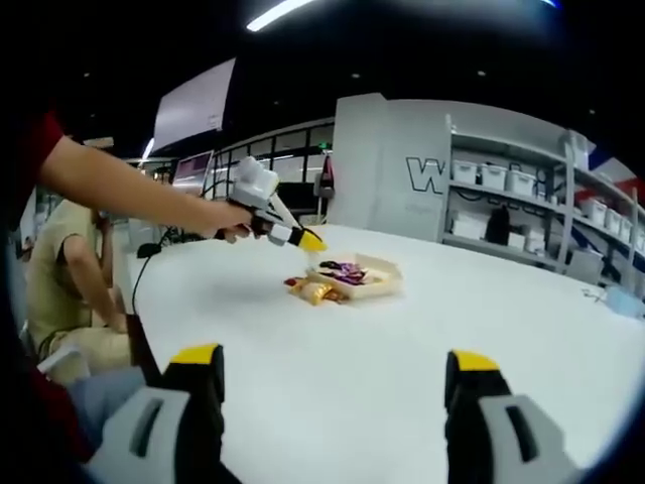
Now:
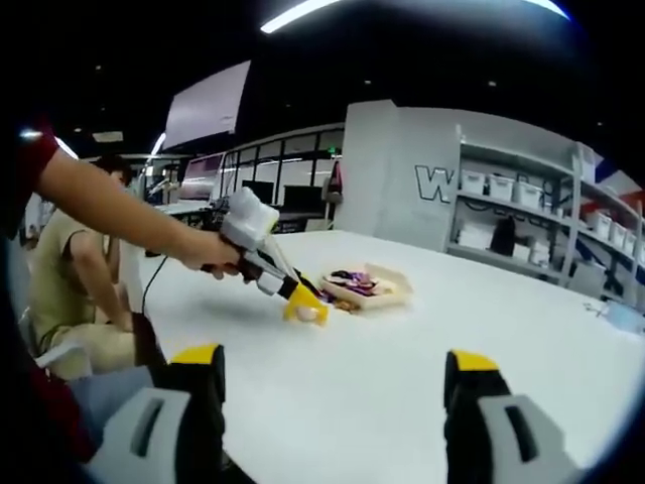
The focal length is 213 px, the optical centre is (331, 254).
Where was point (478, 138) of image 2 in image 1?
[469, 128]
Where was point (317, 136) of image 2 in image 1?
[308, 132]
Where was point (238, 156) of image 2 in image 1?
[229, 156]
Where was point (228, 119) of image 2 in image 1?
[214, 117]
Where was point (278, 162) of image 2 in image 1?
[269, 160]
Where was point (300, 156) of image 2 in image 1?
[291, 153]
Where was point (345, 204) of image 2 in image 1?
[337, 198]
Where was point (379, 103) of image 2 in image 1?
[368, 96]
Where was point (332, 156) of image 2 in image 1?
[322, 152]
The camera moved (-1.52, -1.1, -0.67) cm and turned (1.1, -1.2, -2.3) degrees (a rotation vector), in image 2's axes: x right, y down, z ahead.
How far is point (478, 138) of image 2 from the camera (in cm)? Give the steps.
Same point in image 1: (469, 128)
Lens distortion: too large to triangulate
Depth by eye ≈ 190.4 cm
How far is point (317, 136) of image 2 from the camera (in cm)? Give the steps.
Same point in image 1: (308, 132)
Lens distortion: too large to triangulate
Depth by eye ≈ 362.3 cm
